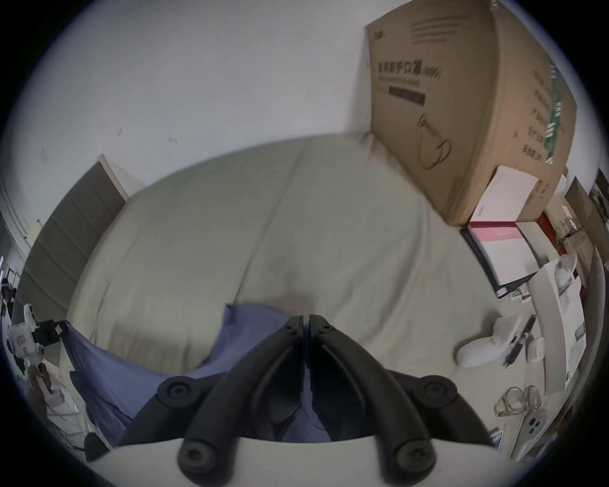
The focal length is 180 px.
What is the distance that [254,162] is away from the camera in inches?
22.46

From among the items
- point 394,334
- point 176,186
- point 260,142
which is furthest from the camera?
point 260,142

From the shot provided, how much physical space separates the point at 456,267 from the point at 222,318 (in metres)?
0.393

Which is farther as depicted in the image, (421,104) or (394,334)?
(421,104)

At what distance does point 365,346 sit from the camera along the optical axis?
19.5cm

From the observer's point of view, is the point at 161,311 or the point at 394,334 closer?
the point at 394,334

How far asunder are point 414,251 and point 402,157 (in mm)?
344

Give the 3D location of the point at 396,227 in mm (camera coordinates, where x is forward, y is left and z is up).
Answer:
(307, -172, 30)

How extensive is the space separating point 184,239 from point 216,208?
0.113 metres

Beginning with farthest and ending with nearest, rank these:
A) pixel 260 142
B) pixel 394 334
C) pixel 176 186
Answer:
pixel 260 142 → pixel 176 186 → pixel 394 334

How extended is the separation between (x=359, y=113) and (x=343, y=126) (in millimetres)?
93

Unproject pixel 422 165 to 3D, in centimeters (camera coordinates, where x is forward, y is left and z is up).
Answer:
(35.8, -29.3, 19.3)

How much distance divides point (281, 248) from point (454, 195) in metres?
0.352

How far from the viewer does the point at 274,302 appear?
0.819 ft

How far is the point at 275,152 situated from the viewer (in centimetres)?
59.6

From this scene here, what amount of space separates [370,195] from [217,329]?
38.8cm

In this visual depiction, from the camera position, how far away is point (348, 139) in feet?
2.019

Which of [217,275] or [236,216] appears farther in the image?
[236,216]

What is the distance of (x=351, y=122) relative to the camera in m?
0.651

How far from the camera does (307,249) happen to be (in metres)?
0.302

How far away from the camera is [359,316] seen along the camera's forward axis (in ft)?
0.724

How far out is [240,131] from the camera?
66.1 cm

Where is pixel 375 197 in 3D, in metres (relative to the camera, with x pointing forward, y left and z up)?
(0.366, -0.156, 0.101)
